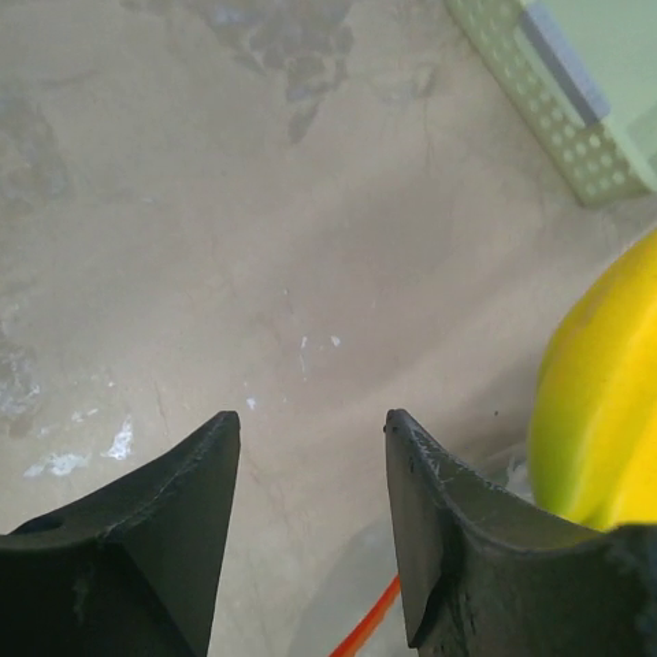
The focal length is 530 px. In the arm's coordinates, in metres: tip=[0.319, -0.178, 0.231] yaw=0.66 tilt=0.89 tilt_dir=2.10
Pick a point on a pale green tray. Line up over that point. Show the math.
Pale green tray: at (637, 92)
Spot straight below the gripper: (274, 384)
Gap right in the image ~ 0.282 m
Gap up in the image ~ 0.227 m
Image right, in the arm's axes = (cos(yaw), sin(yaw)) = (cos(0.66), sin(0.66)) = (0.790, 0.613)
Image up, in the arm's axes = (-sin(yaw), cos(yaw)) = (-0.613, 0.790)
Move = gap right * image right + gap up * image up = 0.282 * (0.790, 0.613) + 0.227 * (-0.613, 0.790) = (0.084, 0.352) m
Goal = tip + move = (0.319, -0.178) + (0.084, 0.352) = (0.403, 0.174) m
Distance to move = sqrt(0.084**2 + 0.352**2) = 0.362 m
Already lined up (within 0.02 m)? 0.362 >= 0.02, so no
